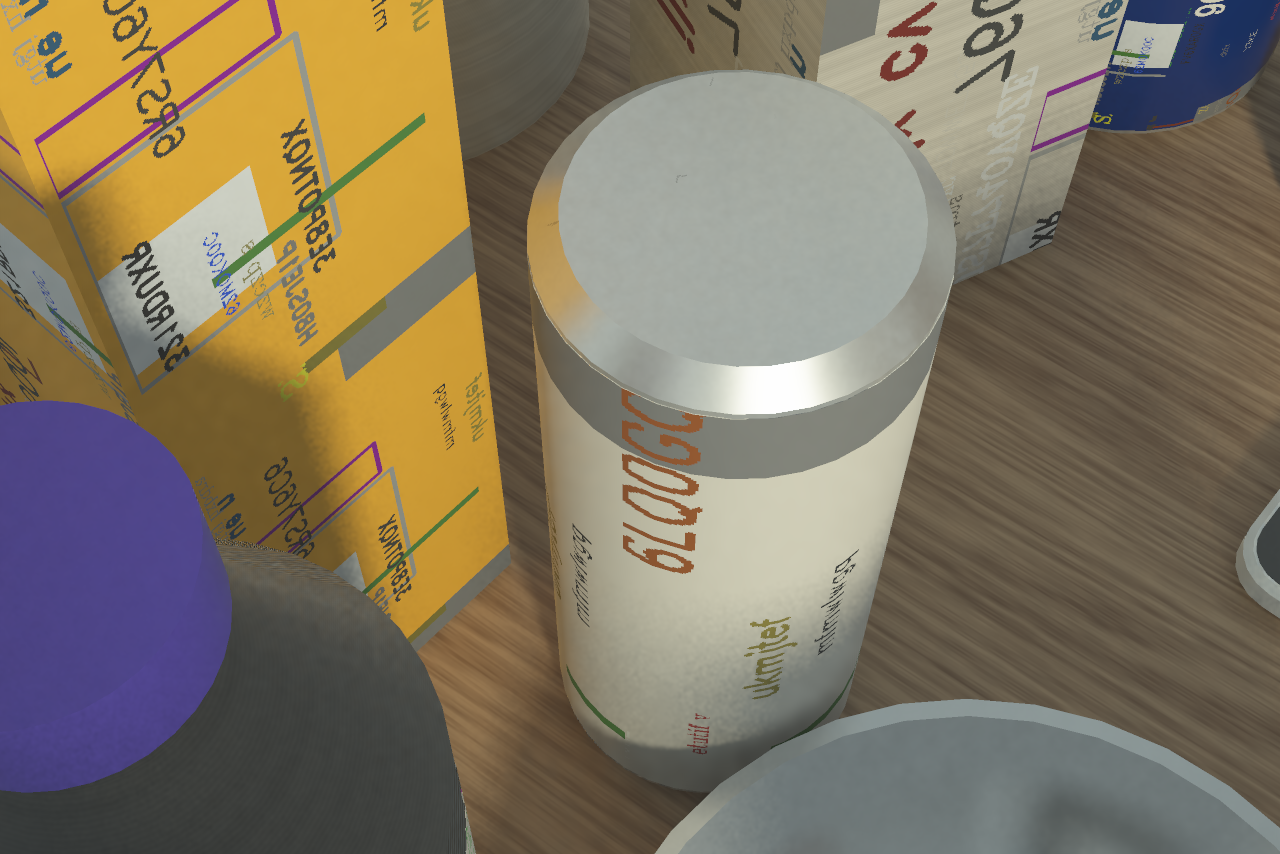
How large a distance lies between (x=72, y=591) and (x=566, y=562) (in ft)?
0.44

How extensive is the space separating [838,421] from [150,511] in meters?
0.10

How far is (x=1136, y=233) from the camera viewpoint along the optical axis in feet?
1.29

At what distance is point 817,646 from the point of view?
283 millimetres

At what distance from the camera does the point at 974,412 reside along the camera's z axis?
37.0cm

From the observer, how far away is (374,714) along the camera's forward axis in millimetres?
188

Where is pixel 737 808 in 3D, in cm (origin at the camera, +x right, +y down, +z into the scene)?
(1.6, 6.1, 29.8)

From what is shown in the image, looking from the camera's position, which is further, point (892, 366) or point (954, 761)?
point (954, 761)

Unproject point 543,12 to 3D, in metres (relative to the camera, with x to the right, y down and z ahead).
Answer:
(-0.020, -0.085, 0.385)

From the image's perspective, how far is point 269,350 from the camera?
9.53 inches

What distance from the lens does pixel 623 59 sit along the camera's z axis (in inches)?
16.46

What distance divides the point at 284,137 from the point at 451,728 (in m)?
0.15

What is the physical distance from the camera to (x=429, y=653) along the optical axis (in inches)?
13.51

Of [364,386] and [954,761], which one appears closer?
[364,386]

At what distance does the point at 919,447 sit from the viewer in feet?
1.20

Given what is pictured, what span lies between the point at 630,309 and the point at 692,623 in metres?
0.06

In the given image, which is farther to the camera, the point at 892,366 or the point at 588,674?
the point at 588,674
